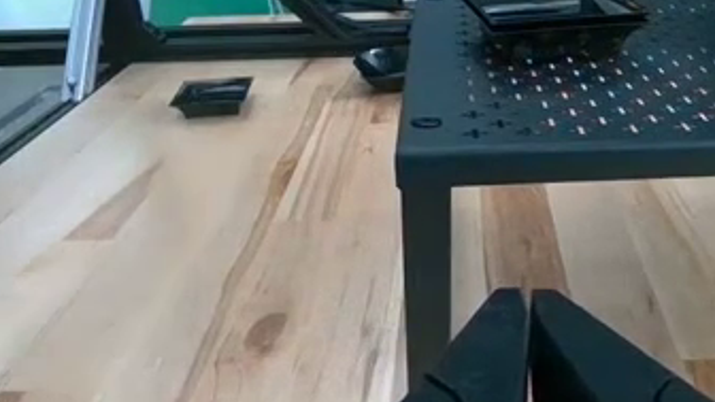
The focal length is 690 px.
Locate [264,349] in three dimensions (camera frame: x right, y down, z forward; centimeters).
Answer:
(-4.2, 7.0, 33.6)

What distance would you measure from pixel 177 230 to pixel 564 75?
0.916 ft

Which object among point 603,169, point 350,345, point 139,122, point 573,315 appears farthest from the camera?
point 139,122

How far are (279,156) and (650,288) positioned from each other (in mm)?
286

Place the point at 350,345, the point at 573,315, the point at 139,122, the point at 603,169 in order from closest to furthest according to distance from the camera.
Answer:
the point at 573,315, the point at 603,169, the point at 350,345, the point at 139,122

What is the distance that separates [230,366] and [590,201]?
0.781 feet

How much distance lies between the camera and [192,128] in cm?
58.1

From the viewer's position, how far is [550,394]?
0.082 m

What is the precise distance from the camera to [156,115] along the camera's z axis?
2.003 ft

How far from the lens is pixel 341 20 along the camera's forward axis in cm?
72.9

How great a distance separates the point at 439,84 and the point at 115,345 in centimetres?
21.1

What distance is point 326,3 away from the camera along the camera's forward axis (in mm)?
737

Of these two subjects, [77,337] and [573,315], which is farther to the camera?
[77,337]

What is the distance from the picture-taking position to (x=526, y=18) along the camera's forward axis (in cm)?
25.9

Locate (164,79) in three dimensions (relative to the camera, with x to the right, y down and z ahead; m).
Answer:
(-0.180, -0.116, 0.693)

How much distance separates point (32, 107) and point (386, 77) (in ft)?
0.999

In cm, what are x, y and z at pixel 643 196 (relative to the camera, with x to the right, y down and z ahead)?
(18.4, -0.3, 42.3)

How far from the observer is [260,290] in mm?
378

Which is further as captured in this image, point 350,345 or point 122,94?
point 122,94

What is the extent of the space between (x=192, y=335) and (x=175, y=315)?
0.019m

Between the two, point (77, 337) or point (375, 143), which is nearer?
point (77, 337)

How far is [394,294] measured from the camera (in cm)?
36.1

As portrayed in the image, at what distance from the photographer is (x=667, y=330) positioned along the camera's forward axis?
31.2cm
